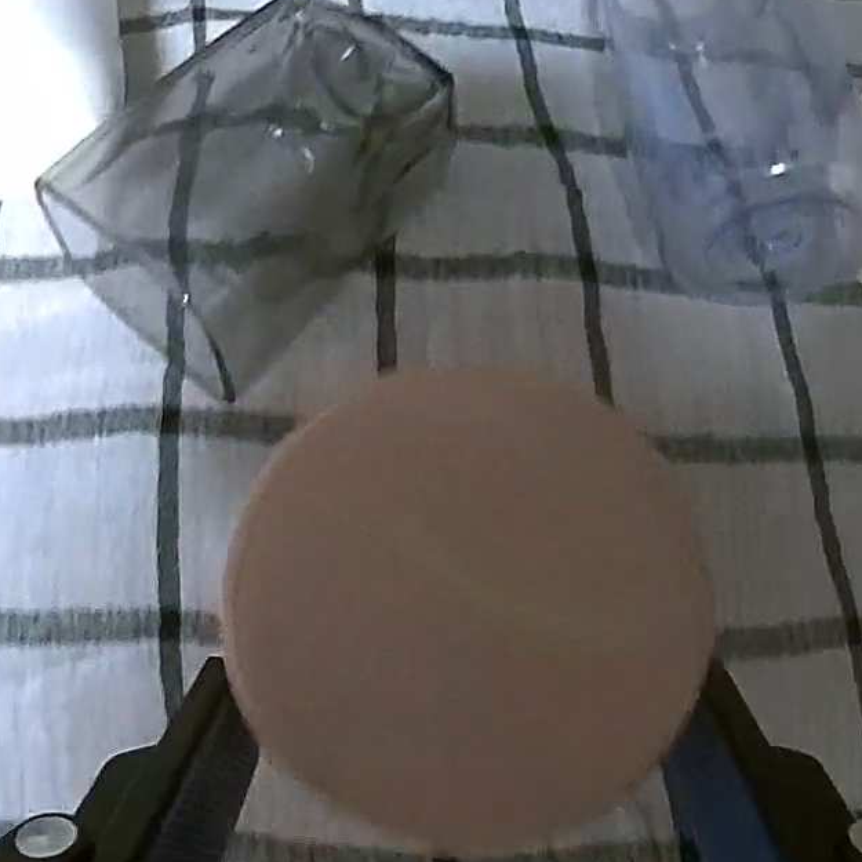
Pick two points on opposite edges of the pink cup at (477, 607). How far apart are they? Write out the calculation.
Actual size ≈ 5.1 cm
Edges: (252, 491), (687, 715)
Apparent size = sqrt((687 - 252)^2 + (715 - 491)^2) = 489 px
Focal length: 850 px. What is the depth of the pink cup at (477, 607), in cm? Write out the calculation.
Distance = focal length * actual size / apparent size = 850 * 5.1 / 489 = 8.9 cm
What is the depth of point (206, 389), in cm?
20.9
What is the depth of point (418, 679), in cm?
8.1
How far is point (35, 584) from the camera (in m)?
0.191
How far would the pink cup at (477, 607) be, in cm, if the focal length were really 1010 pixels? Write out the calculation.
Distance = focal length * actual size / apparent size = 1010 * 5.1 / 489 = 10.5 cm
